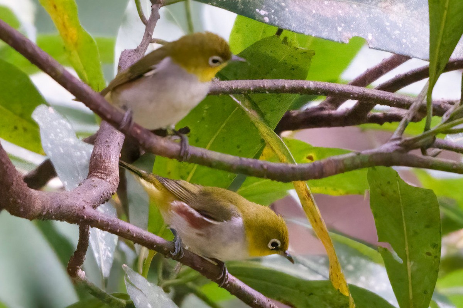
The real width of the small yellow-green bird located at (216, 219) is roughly 0.04 m.
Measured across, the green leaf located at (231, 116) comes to 0.04 m.
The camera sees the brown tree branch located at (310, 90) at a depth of 0.33 m.
